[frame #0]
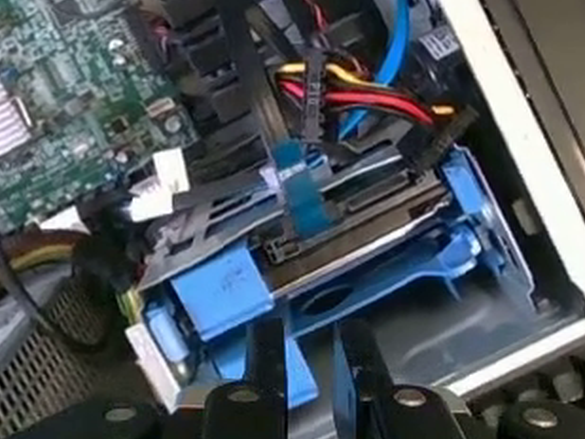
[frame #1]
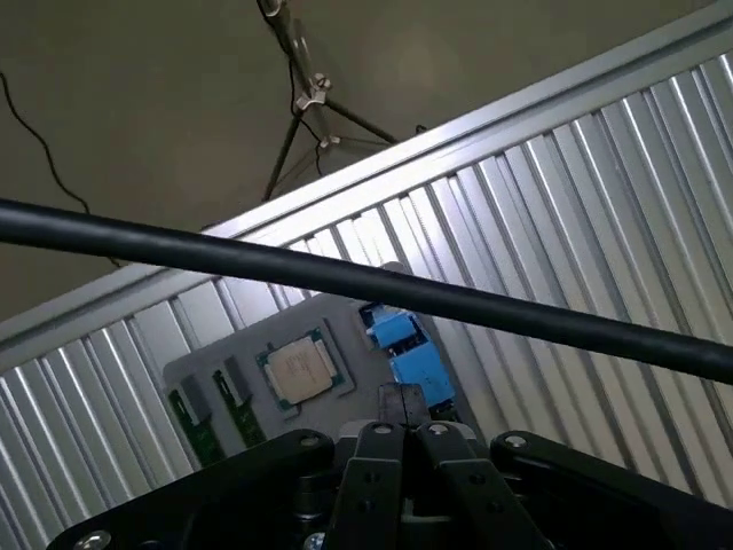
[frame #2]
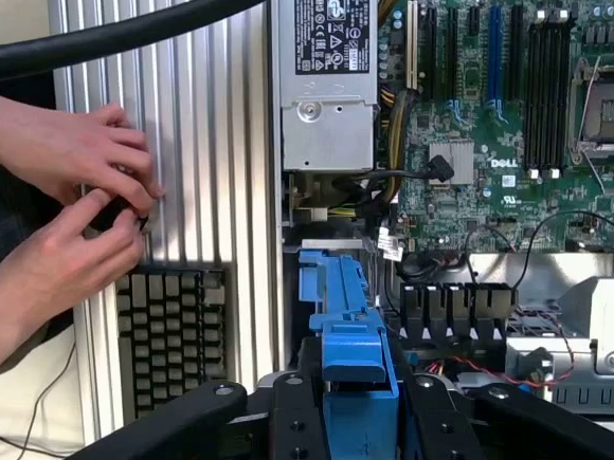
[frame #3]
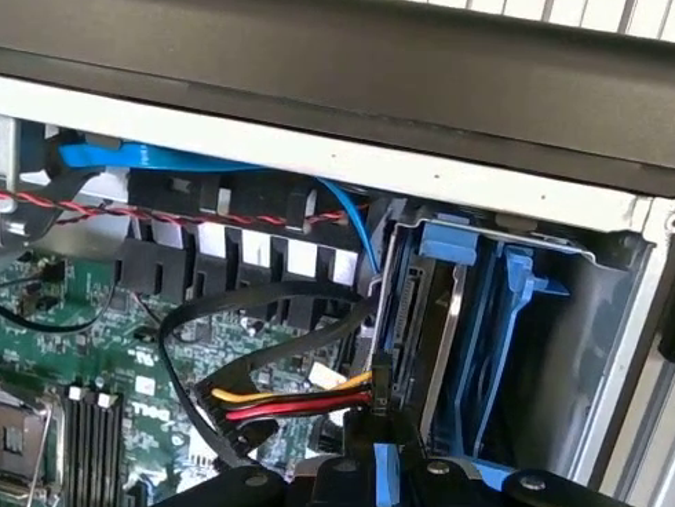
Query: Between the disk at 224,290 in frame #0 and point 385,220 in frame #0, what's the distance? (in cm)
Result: 5.6 centimeters
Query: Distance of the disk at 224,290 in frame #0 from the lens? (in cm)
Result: 24.0 centimeters
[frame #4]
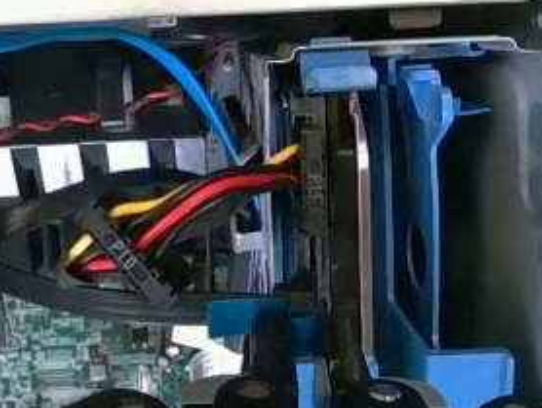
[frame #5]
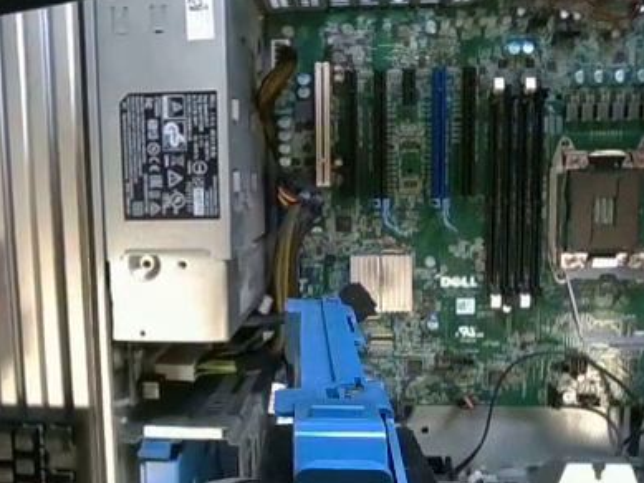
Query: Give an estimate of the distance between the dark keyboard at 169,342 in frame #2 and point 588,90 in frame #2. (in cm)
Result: 49.0 centimeters
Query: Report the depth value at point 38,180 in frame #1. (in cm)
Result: 123.0 centimeters
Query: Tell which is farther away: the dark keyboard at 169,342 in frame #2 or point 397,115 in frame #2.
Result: the dark keyboard at 169,342 in frame #2
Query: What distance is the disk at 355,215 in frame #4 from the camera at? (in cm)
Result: 18.8 centimeters
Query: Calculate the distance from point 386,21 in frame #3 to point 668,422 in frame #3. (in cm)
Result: 30.7 centimeters
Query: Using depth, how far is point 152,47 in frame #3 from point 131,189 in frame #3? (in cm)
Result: 9.8 centimeters
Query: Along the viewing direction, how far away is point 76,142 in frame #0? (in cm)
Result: 36.5 centimeters
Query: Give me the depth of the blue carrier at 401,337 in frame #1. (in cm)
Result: 18.4 centimeters
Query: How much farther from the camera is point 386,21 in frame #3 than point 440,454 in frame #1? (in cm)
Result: 4.3 centimeters
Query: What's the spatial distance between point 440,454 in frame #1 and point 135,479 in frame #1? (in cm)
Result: 35.6 centimeters
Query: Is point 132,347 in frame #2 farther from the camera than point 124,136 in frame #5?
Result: yes
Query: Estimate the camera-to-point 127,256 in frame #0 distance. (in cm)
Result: 31.9 centimeters
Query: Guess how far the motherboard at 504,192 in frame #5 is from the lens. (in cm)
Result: 47.0 centimeters
